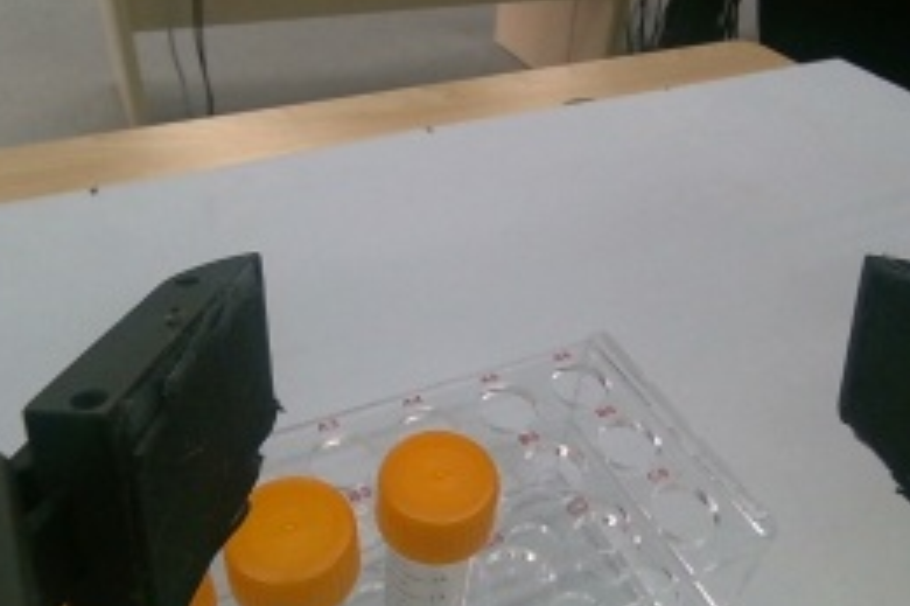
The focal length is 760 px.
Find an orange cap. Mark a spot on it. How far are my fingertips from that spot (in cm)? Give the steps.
Where the fingertips would meet: pixel (546, 300), depth ≈ 11.2 cm
Orange cap: pixel (439, 478), depth ≈ 12.9 cm
Ahead = object depth − fingertip depth = 12.9 − 11.2 = 1.7 cm
Right of the fingertips ≈ -1.7 cm
Down from the fingertips ≈ 3.0 cm
Total distance = √(ahead² + right² + down²) = √(1.7² + (-1.7)² + 3.0²) = 3.8 cm
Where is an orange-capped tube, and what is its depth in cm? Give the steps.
Pixel: (292, 558)
Edges: (232, 591), (351, 591)
Apparent size = 351 − 232 = 119 px
True size ≈ 1.8 cm
Distance = focal length × true size / apparent size = 760 × 1.8 / 119 = 11.5 cm
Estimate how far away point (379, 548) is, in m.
0.178
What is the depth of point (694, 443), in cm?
20.7
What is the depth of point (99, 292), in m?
0.340
